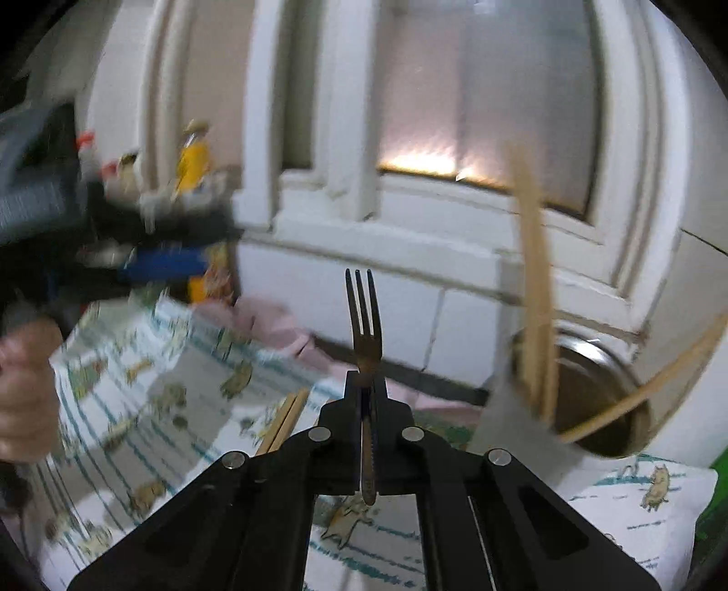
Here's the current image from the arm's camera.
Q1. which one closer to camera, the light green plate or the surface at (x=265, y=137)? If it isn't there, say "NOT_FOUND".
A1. NOT_FOUND

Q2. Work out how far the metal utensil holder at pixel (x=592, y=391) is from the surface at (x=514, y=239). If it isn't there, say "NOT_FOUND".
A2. about 174 mm

